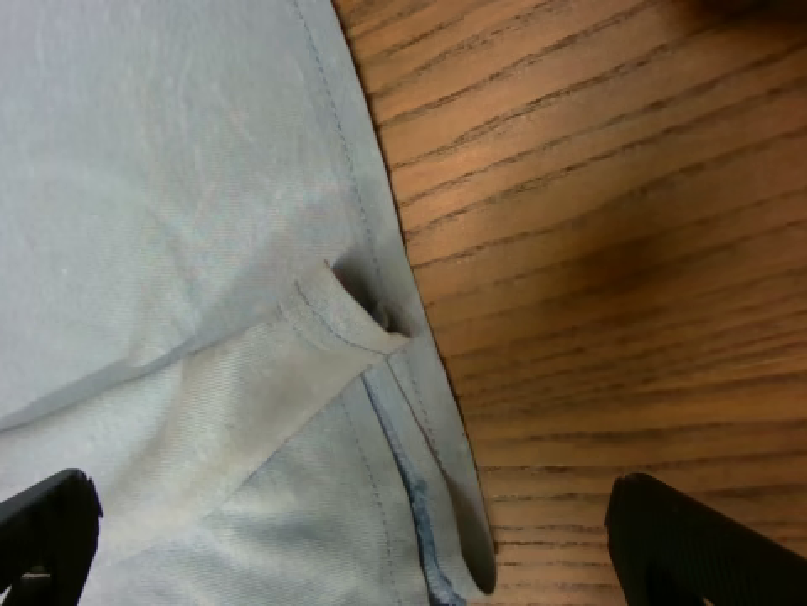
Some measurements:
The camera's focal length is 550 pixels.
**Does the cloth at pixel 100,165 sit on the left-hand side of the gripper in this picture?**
Yes.

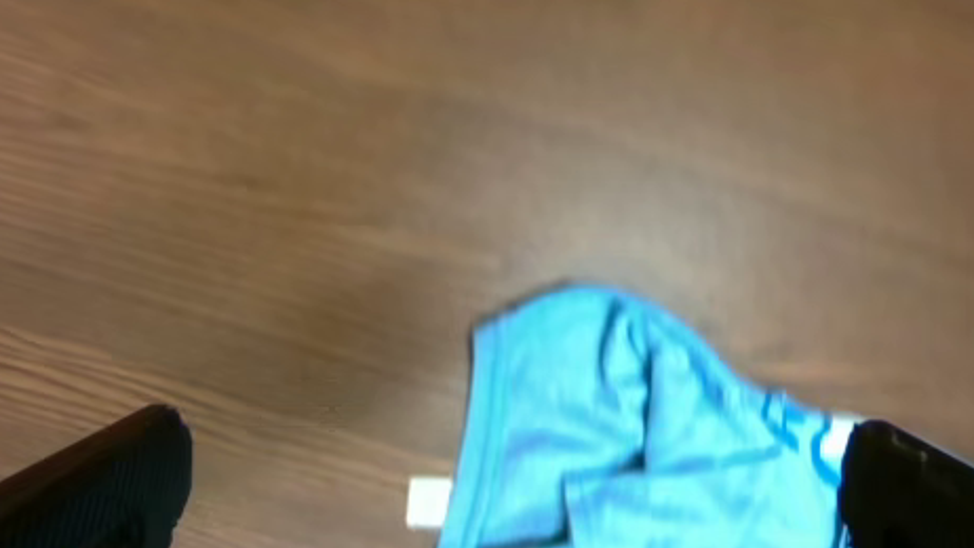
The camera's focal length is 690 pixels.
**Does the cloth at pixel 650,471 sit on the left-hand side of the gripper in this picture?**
No.

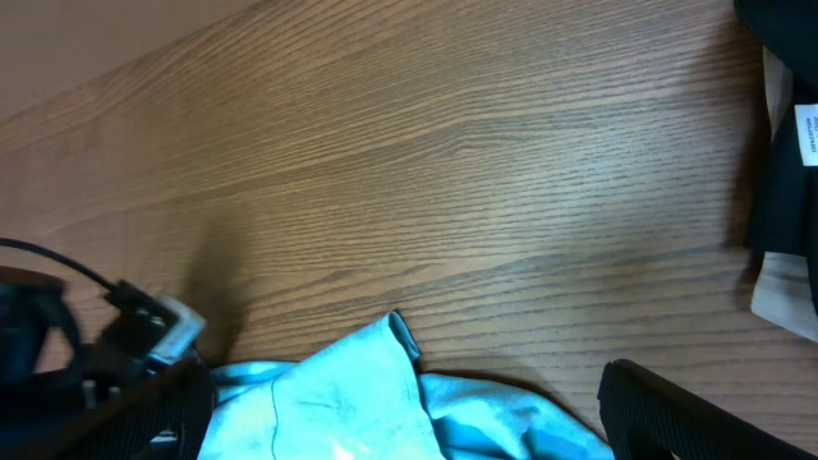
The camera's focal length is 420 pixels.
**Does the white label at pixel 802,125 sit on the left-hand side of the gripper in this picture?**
No.

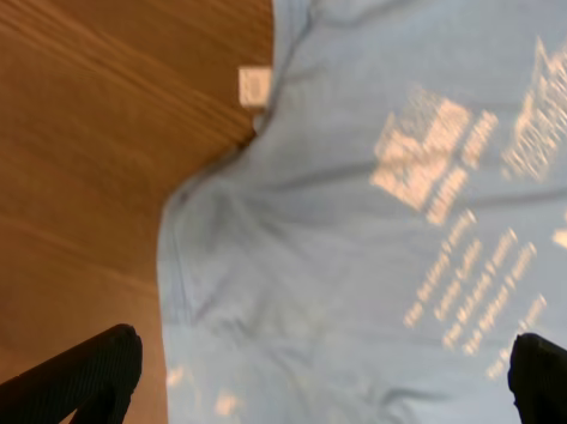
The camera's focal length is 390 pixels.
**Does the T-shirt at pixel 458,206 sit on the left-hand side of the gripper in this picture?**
No.

